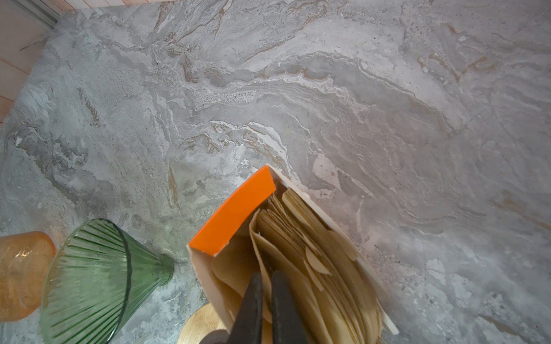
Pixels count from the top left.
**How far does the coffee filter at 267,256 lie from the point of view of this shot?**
~4.3 inches

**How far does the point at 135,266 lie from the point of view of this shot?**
~6.2 inches

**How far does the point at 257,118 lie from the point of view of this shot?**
~9.5 inches

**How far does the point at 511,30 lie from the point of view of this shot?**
~7.5 inches

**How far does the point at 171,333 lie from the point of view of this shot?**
~8.3 inches

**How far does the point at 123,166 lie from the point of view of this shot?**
~11.2 inches

